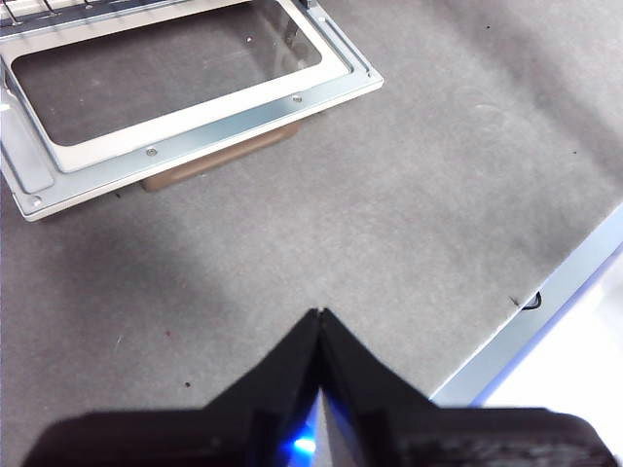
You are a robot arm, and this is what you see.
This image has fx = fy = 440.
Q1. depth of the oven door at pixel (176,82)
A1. About 39.4 centimetres

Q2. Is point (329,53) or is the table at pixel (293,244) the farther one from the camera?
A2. Point (329,53)

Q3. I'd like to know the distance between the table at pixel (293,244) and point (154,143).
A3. About 12.7 centimetres

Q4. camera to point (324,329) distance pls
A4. About 11.4 centimetres

